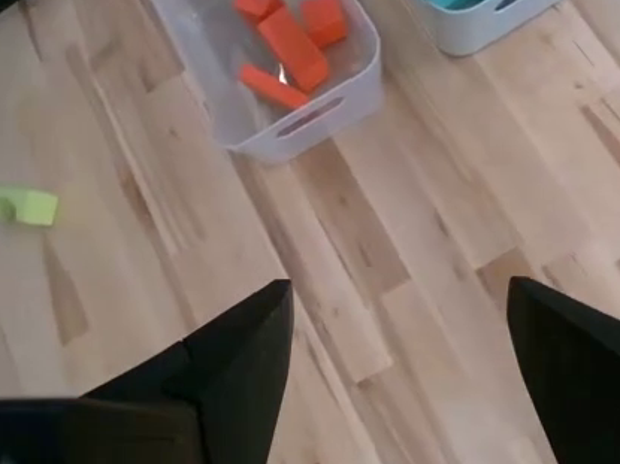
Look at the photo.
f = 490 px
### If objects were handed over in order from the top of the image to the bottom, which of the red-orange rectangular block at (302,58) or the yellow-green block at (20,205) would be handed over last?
the yellow-green block

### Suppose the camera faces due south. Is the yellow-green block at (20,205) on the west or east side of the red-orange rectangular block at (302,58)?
east

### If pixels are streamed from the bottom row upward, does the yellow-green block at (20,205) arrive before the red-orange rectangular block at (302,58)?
yes

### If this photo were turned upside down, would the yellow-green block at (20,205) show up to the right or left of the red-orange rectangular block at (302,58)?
right

